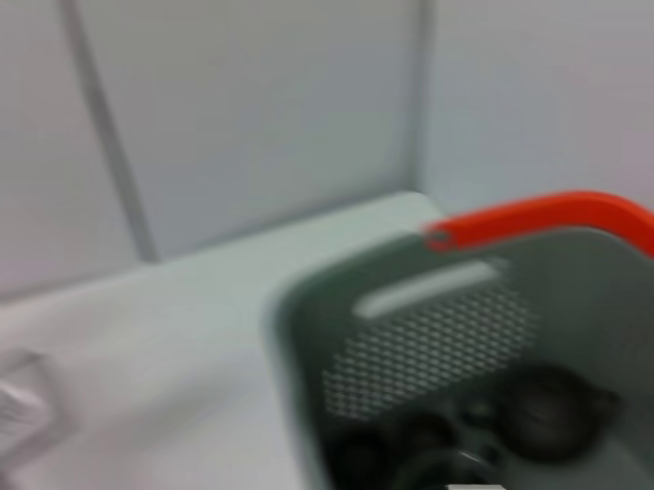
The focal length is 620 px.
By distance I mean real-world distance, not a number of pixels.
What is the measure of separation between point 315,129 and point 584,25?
29.0 centimetres

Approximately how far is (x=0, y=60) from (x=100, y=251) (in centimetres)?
22.0

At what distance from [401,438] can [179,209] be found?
34.3 cm

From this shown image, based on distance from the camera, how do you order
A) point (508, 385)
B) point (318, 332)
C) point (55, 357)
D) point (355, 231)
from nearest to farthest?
1. point (318, 332)
2. point (508, 385)
3. point (55, 357)
4. point (355, 231)

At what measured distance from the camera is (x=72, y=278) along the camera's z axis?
670 millimetres

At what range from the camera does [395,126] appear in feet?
2.33

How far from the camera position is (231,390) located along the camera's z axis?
54.5 cm

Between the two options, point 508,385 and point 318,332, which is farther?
point 508,385

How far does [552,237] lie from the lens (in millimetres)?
432

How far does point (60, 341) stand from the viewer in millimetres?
607

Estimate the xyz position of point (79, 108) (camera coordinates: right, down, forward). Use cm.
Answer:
(-22.7, -12.5, 55.8)

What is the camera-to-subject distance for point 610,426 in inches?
19.02

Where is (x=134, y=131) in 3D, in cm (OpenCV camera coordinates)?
(-18.9, -11.1, 59.1)

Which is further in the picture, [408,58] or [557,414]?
[408,58]

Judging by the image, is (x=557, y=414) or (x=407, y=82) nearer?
(x=557, y=414)

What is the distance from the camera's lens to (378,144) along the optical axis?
0.72m

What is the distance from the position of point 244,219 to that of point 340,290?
13.27 inches

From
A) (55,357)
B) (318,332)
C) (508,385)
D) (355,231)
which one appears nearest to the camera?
(318,332)

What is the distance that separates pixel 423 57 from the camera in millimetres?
666

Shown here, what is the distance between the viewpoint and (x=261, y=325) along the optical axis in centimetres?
60.3

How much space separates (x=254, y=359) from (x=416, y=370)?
16.4 centimetres

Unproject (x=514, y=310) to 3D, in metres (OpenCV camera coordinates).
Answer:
(0.140, 0.048, 0.478)

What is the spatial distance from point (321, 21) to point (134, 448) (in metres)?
0.42
